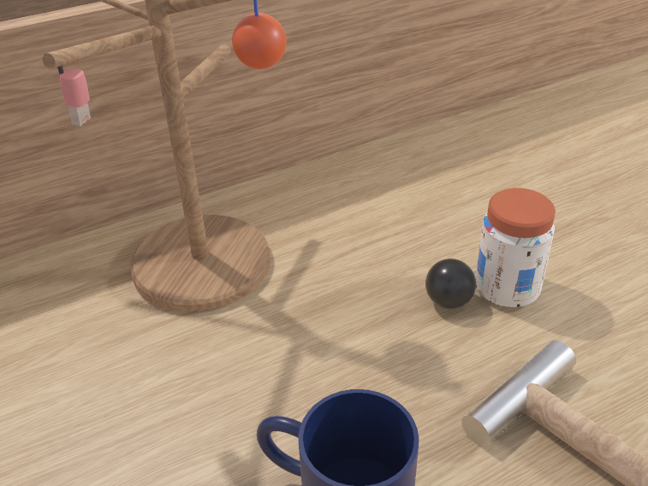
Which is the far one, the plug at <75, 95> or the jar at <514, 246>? The jar.
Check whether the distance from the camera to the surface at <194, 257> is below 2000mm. Yep.
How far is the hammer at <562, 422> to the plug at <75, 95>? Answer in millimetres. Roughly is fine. 407mm.
